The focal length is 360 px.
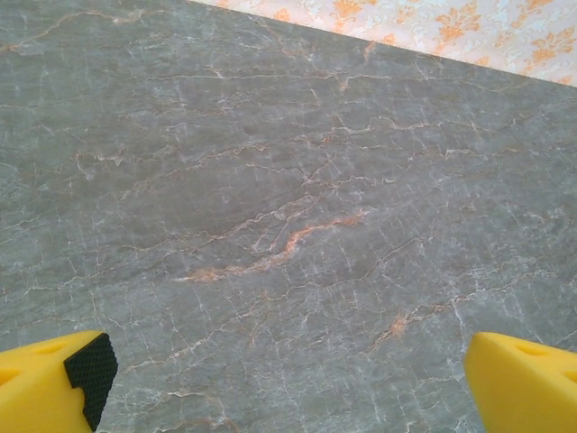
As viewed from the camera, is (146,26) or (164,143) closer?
(164,143)

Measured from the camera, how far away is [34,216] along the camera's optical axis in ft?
0.86

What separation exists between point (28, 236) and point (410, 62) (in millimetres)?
443

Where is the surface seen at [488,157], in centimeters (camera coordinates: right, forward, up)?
(23.5, 40.5, 6.9)

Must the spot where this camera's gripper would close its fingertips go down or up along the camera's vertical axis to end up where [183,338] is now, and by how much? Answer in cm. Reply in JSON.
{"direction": "down", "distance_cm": 5.3}

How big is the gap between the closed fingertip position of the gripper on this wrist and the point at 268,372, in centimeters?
18.4

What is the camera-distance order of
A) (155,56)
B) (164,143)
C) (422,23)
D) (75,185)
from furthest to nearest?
1. (422,23)
2. (155,56)
3. (164,143)
4. (75,185)

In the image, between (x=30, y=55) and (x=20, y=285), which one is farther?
(x=30, y=55)

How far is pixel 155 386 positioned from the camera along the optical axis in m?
0.24

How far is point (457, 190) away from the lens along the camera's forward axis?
0.37 metres

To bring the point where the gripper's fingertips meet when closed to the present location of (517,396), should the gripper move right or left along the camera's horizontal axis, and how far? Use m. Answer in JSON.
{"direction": "right", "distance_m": 0.049}

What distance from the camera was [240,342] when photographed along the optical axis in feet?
0.86

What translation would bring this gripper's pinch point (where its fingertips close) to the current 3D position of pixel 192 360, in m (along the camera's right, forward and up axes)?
(-0.066, 0.157, -0.067)

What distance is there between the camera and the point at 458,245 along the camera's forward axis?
1.132 ft

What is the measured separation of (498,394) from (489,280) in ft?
0.97

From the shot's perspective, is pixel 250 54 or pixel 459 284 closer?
pixel 459 284

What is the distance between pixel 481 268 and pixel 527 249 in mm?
68

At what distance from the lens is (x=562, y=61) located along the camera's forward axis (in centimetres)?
49.0

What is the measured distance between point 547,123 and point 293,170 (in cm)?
36.6

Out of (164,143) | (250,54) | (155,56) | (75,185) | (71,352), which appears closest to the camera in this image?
(71,352)

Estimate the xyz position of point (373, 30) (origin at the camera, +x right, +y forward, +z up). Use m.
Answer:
(0.113, 0.442, 0.235)

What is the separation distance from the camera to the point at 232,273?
0.925 ft

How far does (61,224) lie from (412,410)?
304 millimetres

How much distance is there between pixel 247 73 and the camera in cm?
37.0

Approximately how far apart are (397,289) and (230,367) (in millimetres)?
156

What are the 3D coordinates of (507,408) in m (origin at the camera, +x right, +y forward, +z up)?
(0.050, 0.078, -0.042)

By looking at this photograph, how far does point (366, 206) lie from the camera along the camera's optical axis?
33.8 centimetres
